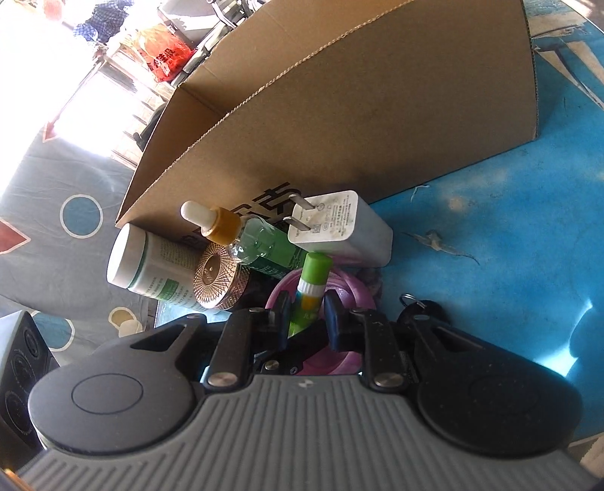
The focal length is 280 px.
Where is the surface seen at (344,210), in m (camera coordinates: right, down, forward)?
(0.019, -0.011, 0.143)

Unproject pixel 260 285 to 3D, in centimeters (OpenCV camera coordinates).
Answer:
(-3.4, 3.9, 20.5)

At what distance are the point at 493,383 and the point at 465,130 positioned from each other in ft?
0.421

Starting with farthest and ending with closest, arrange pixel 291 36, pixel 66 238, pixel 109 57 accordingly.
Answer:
pixel 109 57, pixel 66 238, pixel 291 36

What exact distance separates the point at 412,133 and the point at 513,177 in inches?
2.81

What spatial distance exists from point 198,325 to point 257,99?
0.309ft

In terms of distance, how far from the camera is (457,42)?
84mm

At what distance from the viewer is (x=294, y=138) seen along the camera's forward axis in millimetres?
137

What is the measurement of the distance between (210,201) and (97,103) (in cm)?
172.6

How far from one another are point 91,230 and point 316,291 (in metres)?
1.351

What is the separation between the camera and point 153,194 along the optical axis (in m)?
0.171

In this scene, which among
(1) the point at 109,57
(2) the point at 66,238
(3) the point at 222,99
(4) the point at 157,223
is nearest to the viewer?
(4) the point at 157,223

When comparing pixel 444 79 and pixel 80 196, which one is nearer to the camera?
pixel 444 79

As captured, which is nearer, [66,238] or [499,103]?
[499,103]

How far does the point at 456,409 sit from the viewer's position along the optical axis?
0.043 metres

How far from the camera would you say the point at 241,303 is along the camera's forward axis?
0.198m

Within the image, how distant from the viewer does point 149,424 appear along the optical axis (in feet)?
0.126

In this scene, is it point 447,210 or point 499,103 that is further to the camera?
point 447,210

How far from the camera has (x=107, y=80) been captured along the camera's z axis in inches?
49.96

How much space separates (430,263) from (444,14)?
129mm

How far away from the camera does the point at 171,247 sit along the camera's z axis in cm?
21.5

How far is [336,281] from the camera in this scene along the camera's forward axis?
0.161 metres

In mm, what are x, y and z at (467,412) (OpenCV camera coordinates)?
(32, 36, 42)
